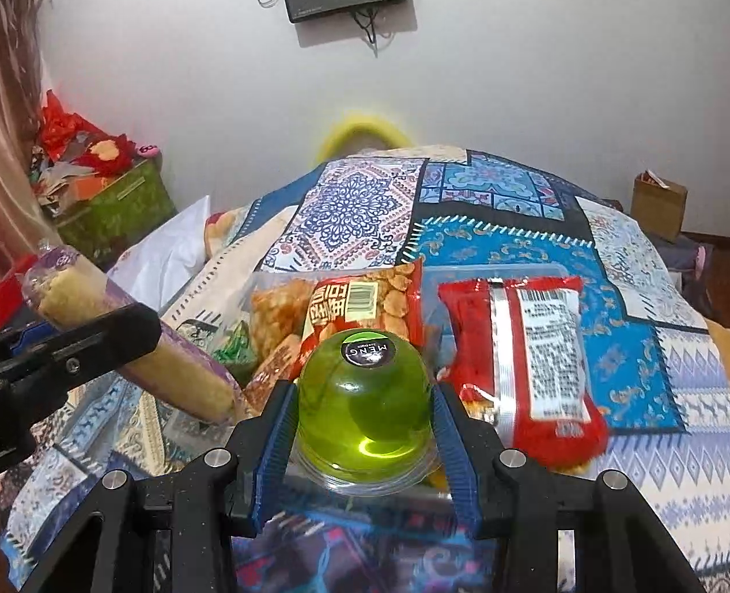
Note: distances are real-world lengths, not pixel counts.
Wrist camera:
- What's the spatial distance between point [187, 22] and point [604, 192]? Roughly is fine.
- 1.79 meters
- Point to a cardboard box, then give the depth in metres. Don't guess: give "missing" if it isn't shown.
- [657, 205], 0.84 meters
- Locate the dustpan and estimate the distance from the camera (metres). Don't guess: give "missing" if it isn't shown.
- missing
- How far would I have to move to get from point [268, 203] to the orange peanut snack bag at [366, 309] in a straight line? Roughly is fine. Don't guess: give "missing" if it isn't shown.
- 0.51 meters
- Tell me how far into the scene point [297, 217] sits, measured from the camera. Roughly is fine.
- 0.47 meters
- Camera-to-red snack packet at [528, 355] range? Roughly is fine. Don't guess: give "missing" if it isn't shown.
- 0.16 meters
